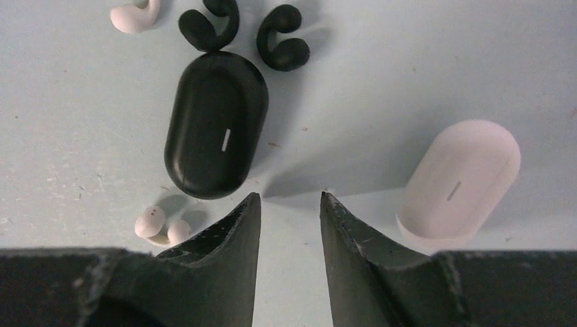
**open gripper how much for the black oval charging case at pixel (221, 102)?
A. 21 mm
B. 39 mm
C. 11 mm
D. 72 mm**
B

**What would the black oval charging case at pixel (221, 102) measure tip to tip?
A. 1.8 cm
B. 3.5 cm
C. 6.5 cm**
C

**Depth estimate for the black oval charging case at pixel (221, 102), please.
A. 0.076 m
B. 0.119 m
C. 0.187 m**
B

